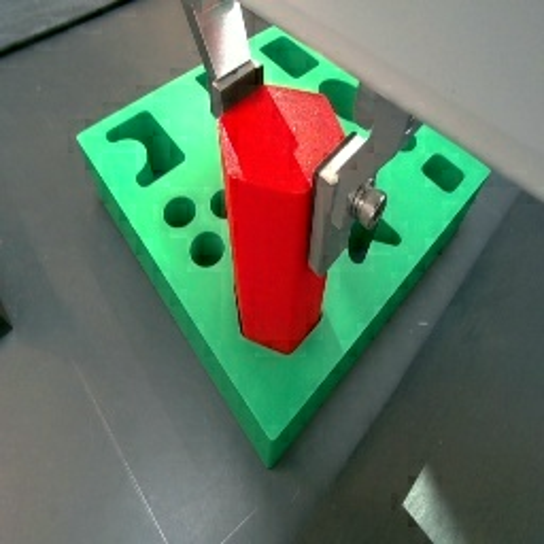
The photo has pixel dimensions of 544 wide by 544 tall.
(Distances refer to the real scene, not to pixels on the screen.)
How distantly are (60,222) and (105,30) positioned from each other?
0.811ft

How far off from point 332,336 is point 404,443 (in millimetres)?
60

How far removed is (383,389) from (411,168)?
0.413ft

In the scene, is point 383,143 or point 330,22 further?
point 383,143

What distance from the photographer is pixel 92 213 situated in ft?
0.947

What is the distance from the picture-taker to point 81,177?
0.307m

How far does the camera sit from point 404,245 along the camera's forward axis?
218mm

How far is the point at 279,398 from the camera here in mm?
171

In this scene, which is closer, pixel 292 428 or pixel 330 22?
pixel 330 22

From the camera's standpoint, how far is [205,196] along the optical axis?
232 millimetres

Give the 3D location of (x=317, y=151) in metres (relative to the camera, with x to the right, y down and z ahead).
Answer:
(0.019, -0.033, 0.123)

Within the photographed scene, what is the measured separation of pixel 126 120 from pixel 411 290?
0.825 feet

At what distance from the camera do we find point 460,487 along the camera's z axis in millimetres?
152

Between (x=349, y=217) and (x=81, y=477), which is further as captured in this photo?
(x=81, y=477)

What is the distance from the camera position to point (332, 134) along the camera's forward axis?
5.04 inches

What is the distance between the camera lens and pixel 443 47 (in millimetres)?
63

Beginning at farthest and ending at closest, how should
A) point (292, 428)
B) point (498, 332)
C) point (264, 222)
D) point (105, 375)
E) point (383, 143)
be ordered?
1. point (105, 375)
2. point (498, 332)
3. point (292, 428)
4. point (264, 222)
5. point (383, 143)

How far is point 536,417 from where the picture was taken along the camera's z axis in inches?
6.13

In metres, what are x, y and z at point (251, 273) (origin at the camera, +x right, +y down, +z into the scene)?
(-0.006, 0.000, 0.149)

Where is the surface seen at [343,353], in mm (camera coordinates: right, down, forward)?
(43, 34, 184)

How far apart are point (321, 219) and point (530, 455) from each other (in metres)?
0.125

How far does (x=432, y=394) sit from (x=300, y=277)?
0.376 feet

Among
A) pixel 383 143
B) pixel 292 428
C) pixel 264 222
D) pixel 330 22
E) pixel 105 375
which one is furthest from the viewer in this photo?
pixel 105 375
